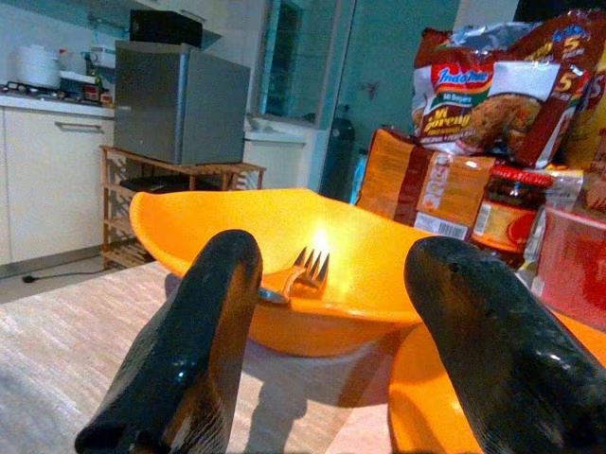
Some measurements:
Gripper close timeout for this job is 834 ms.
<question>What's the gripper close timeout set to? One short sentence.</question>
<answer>The gripper close timeout is 834 ms.</answer>
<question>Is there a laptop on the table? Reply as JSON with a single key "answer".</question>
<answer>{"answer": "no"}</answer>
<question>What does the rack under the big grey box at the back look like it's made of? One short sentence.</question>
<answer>It looks like it's made of wood.</answer>
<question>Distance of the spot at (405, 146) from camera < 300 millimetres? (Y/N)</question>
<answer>N</answer>
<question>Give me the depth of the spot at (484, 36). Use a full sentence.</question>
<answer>The spot at (484, 36) appears at a camera distance of 507 millimetres.</answer>
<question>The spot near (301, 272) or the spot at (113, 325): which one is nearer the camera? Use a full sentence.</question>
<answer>Of the spot near (301, 272) and the spot at (113, 325), the lower depth value goes to the spot at (113, 325).</answer>
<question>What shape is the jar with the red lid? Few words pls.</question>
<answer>roughly cylindrical</answer>
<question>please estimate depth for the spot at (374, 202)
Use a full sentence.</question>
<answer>The depth of the spot at (374, 202) is 552 millimetres.</answer>
